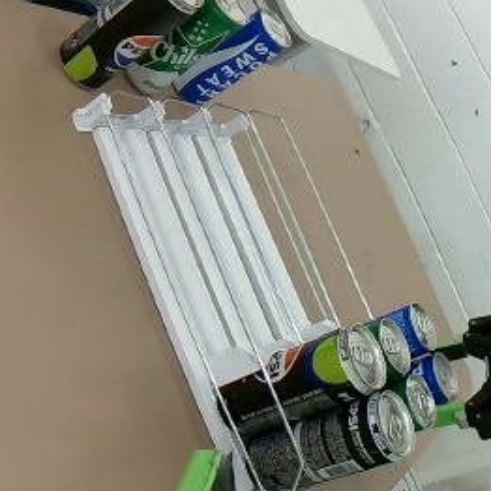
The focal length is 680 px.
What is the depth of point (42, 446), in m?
0.406
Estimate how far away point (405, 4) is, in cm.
202.8
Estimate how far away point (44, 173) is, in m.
0.508
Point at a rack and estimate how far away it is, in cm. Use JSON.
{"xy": [186, 165], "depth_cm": 67.2}
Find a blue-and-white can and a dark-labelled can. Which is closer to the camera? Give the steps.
Blue-and-white can: at (265, 34), depth ≈ 67.0 cm
Dark-labelled can: at (336, 370), depth ≈ 49.2 cm
Comparison: 49.2 < 67.0
Closer to the camera: dark-labelled can
